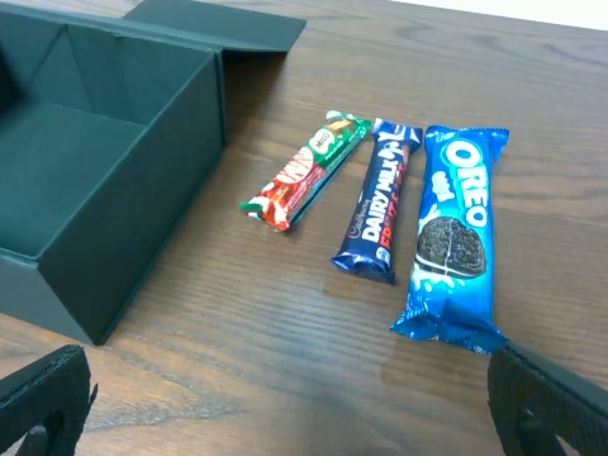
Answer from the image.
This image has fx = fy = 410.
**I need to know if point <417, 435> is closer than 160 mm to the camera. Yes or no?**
No.

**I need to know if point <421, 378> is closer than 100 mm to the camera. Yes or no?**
No.

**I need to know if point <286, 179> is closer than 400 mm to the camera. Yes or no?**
Yes.

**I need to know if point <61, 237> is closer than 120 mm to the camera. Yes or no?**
No.

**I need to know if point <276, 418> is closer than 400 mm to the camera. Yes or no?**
Yes.

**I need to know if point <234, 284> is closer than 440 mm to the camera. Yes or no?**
Yes.

